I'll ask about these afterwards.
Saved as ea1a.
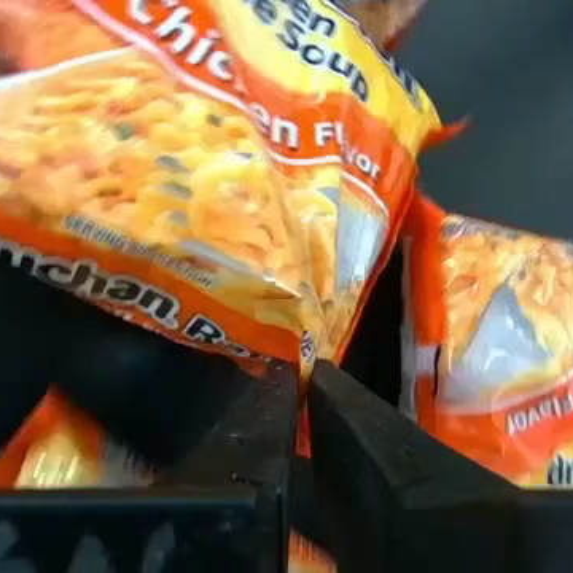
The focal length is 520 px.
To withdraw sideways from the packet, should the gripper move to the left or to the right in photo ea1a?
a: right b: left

b: left

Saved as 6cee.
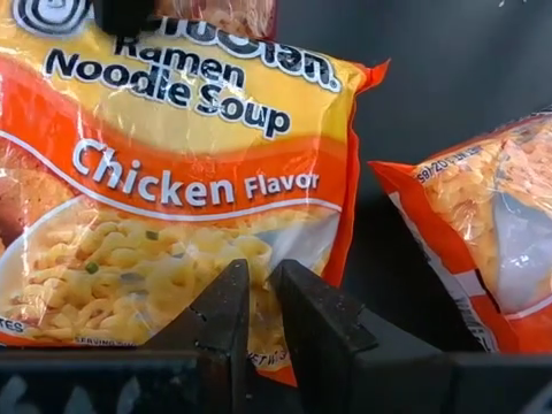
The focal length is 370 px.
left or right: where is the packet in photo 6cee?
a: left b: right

b: right

